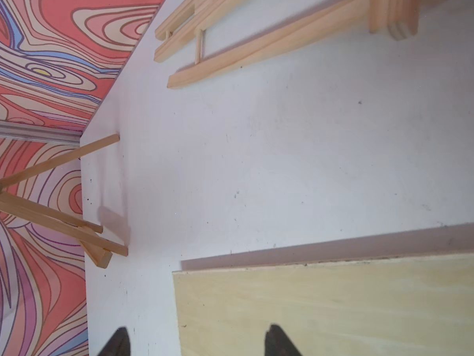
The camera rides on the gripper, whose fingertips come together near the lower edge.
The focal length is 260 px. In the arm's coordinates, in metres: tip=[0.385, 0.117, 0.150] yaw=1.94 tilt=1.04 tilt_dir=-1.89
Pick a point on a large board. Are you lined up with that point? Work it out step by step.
Large board: pixel (437, 340)
Going straight down, the gripper lands at: (362, 286)
Offset right in the picture ~ 0.037 m
Offset up in the picture ~ -0.020 m
Picture right, in the arm's axes = (cos(yaw), sin(yaw)) = (cos(1.94), sin(1.94)) = (-0.361, 0.933)
Picture up, in the arm's axes = (-sin(yaw), cos(yaw)) = (-0.933, -0.361)
Move = offset right * picture right + offset up * picture up = 0.037 * (-0.361, 0.933) + (-0.020) * (-0.933, -0.361) = (0.005, 0.042) m
Goal = tip + move = (0.385, 0.117) + (0.005, 0.042) = (0.390, 0.159) m
Distance to move = sqrt(0.005**2 + 0.042**2) = 0.042 m
Lined up (within 0.02 m)? 0.042 >= 0.02, so no
